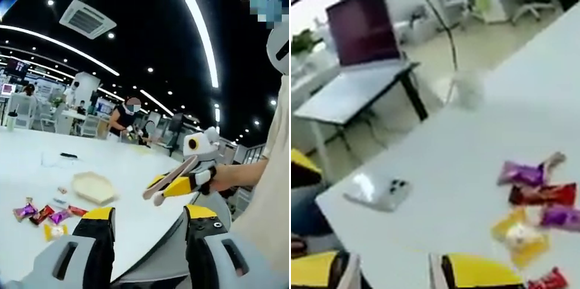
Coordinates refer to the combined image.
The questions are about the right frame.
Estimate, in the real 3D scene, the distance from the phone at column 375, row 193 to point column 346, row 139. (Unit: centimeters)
The vector from the phone at column 375, row 193 to point column 346, row 139 has a length of 235.9 cm.
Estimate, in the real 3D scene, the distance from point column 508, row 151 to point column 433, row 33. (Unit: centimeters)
The vector from point column 508, row 151 to point column 433, row 33 has a length of 450.8 cm.
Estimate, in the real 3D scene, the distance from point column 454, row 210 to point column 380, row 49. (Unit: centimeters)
The vector from point column 454, row 210 to point column 380, row 49 has a length of 54.8 cm.
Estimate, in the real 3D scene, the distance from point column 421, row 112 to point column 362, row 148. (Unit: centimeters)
The vector from point column 421, row 112 to point column 362, row 148 has a length of 161.3 cm.
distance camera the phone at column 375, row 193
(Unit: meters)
Looking through the camera, the phone at column 375, row 193 is about 0.565 m away.
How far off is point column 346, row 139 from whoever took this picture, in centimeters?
From the lens, point column 346, row 139 is about 281.0 cm away.
